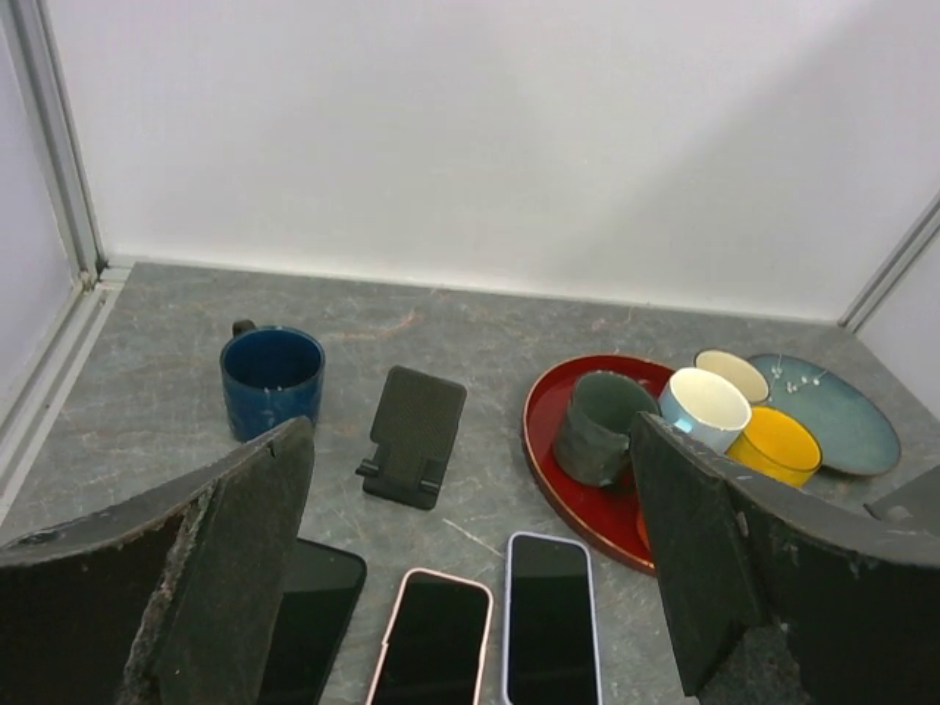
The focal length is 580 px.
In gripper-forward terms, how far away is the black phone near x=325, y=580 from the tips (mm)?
70
